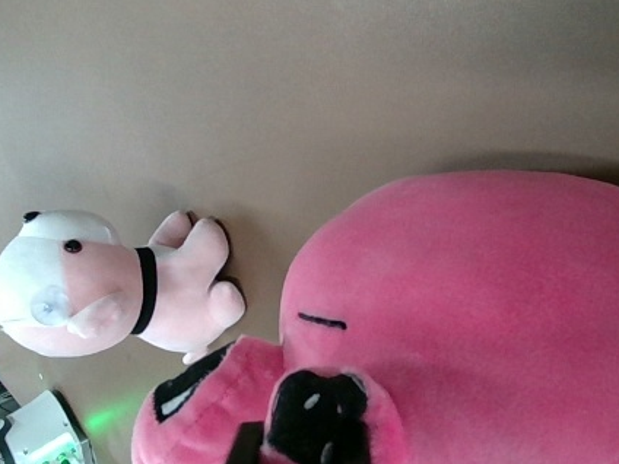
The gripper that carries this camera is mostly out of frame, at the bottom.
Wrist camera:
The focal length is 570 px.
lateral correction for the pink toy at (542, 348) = 0.073 m to the right.
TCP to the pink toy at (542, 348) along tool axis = 0.012 m.
